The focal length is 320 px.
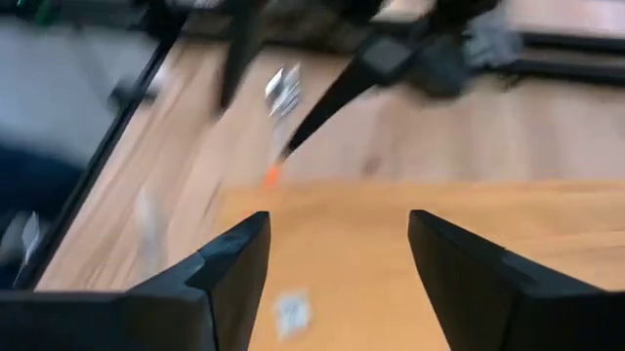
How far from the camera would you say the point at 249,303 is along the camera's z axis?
0.266 ft

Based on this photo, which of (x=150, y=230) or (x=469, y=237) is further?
(x=150, y=230)

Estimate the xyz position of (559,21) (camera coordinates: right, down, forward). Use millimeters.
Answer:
(344, -216, 434)

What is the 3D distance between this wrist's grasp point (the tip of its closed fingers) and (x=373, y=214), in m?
0.200

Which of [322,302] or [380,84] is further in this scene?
[322,302]

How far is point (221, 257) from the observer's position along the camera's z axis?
0.226 ft

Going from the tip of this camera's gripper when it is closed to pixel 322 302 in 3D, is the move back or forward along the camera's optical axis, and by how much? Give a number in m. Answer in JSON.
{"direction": "forward", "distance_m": 0.154}

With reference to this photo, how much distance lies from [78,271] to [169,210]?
9.2 centimetres

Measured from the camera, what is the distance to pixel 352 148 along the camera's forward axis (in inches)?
13.45

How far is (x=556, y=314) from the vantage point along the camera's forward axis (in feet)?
0.167

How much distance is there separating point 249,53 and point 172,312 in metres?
0.160

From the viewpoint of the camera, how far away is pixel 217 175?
329mm

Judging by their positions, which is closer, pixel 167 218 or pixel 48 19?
pixel 167 218

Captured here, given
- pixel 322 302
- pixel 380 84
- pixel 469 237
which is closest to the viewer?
pixel 469 237

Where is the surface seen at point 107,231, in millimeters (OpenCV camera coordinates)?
(-197, 53, 299)

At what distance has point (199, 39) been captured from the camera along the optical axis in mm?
427

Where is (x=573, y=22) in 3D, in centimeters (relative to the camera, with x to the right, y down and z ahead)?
(36.3, -21.3, 43.2)

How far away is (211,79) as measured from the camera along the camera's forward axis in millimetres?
401

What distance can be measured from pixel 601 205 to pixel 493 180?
0.328ft

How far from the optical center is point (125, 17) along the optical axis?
0.437 m

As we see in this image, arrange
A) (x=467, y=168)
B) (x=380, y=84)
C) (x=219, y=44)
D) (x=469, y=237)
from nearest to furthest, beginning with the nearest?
(x=469, y=237), (x=380, y=84), (x=467, y=168), (x=219, y=44)

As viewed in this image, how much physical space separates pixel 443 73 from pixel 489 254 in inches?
5.09

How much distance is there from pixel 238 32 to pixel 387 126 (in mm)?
223

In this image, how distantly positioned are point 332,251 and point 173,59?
0.332 meters

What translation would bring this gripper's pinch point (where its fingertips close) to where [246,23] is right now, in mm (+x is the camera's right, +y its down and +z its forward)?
(-46, -101, 60)

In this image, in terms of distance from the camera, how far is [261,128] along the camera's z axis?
14.11 inches

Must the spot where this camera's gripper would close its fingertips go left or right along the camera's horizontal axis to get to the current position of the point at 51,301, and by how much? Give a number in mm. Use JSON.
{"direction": "left", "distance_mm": 38}
